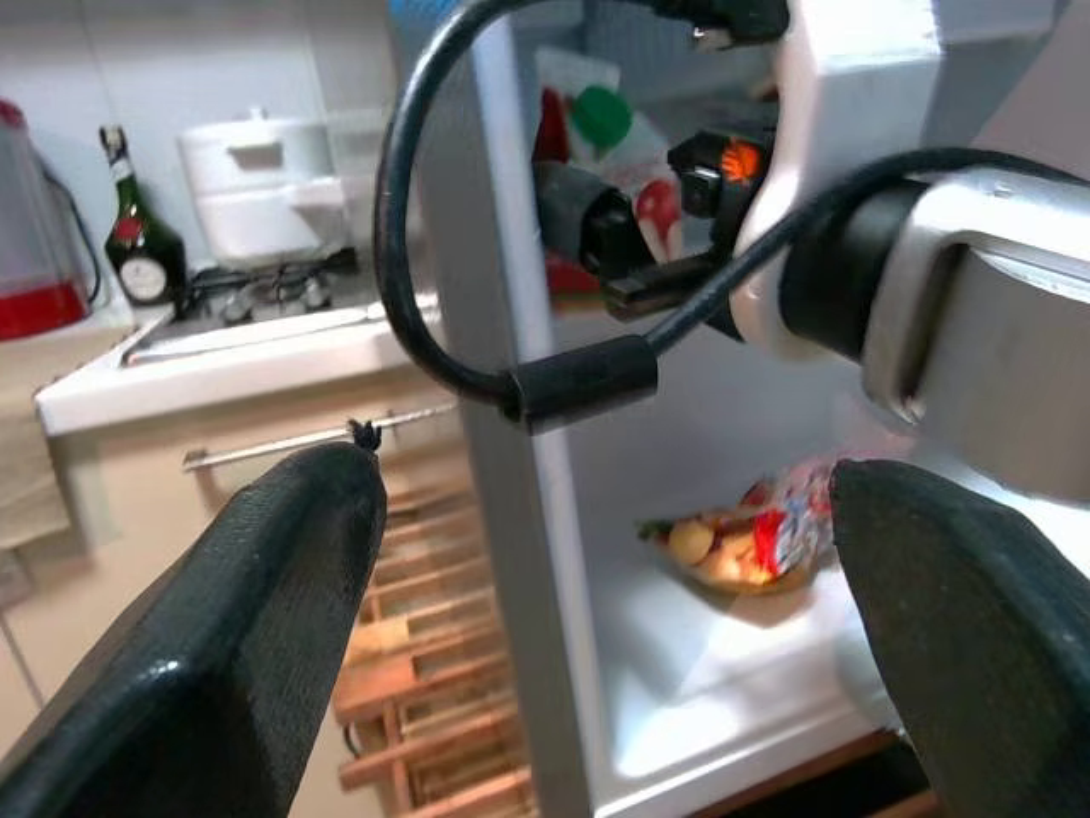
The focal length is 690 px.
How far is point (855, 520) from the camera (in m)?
0.094
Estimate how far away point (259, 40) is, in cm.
93.3
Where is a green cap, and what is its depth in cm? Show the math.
Position in the image: (600, 111)
Opposite edges: (579, 95), (622, 138)
Apparent size = √((622 - 579)² + (138 - 95)²) = 61 px
True size ≈ 2.8 cm
Depth = focal length × true size / apparent size = 690 × 2.8 / 61 = 31.7 cm
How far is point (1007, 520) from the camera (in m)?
0.073
